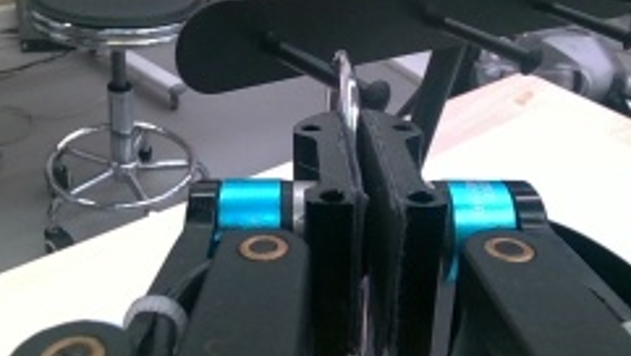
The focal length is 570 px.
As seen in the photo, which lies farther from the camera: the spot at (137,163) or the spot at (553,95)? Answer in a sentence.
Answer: The spot at (137,163) sits farther back.
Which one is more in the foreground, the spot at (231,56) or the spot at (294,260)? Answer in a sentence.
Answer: The spot at (294,260) is closest.
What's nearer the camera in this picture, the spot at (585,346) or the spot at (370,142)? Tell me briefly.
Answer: The spot at (585,346).
